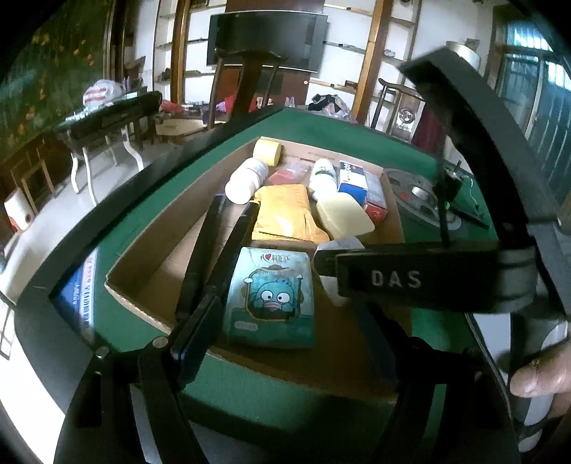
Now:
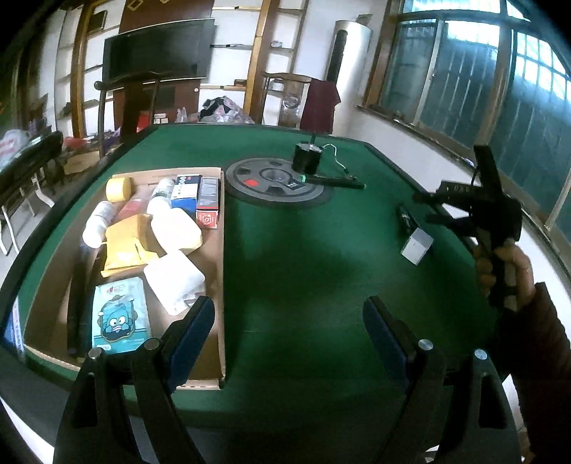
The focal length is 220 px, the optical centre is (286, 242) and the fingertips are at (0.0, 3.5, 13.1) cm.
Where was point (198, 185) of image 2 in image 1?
[364, 177]
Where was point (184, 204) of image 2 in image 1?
[354, 192]
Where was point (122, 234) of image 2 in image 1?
[284, 199]
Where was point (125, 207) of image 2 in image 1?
[277, 173]
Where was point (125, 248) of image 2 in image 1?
[289, 215]
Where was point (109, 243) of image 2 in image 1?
[264, 204]
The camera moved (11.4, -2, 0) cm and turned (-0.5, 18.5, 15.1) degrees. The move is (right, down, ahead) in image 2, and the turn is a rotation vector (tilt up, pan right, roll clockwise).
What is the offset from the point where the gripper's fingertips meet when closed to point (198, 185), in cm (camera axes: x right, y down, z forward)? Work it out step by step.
Match in image 1: (364, 177)
Lens distortion: too large to triangulate
Estimated depth ≈ 27.9 cm
Right of the camera ≈ -12.1 cm
Down from the camera ≈ -7.9 cm
Offset = (right, down, depth) - fingertips = (-12.1, -7.9, 27.9) - (0.0, 3.5, 13.1) = (-12.1, -11.4, 14.8) cm
Is that point where the fingertips would close? no
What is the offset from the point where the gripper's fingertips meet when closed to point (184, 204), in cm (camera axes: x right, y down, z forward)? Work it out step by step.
Match in image 1: (354, 192)
Lens distortion: too large to triangulate
Estimated depth ≈ 25.1 cm
Right of the camera ≈ -12.7 cm
Down from the camera ≈ -4.8 cm
Offset = (right, down, depth) - fingertips = (-12.7, -4.8, 25.1) - (0.0, 3.5, 13.1) = (-12.7, -8.3, 12.0) cm
Is that point where the fingertips would close? no
